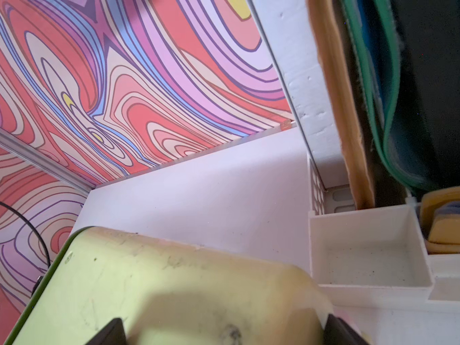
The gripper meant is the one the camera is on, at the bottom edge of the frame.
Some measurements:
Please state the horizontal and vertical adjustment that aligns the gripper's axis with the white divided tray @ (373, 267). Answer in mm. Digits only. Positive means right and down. (158, 84)
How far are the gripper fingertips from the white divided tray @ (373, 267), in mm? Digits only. 222
